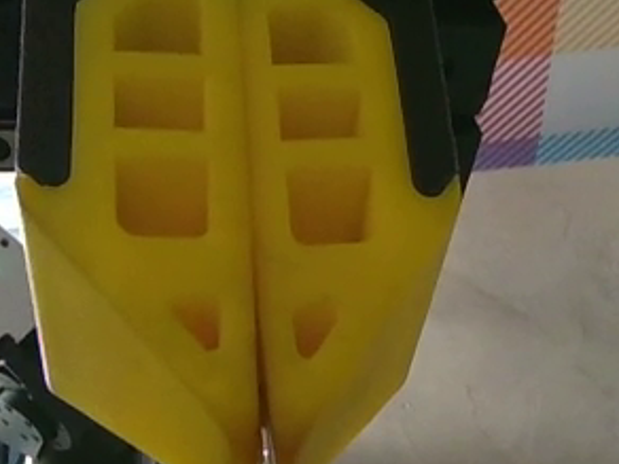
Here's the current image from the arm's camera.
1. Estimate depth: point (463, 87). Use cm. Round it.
15
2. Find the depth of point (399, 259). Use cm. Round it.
9
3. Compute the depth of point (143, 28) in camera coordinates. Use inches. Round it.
4
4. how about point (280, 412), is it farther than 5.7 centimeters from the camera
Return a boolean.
True
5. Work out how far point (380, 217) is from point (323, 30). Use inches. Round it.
1
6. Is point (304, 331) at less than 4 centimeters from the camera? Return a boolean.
False
